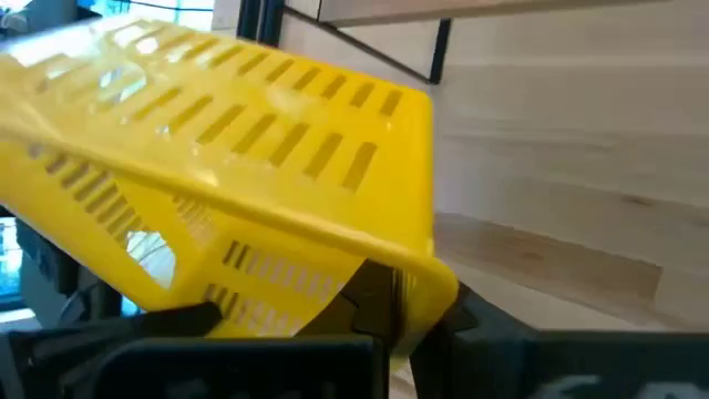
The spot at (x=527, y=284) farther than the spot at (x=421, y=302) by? 21.8 cm
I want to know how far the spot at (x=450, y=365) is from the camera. 6.1 cm
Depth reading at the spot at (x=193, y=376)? 3.6 cm
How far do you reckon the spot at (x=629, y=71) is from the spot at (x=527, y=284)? 17.4 cm
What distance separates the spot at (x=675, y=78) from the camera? 24.1 cm
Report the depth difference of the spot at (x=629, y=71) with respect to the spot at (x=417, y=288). 18.3 cm
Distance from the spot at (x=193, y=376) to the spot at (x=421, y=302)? 4.8 cm
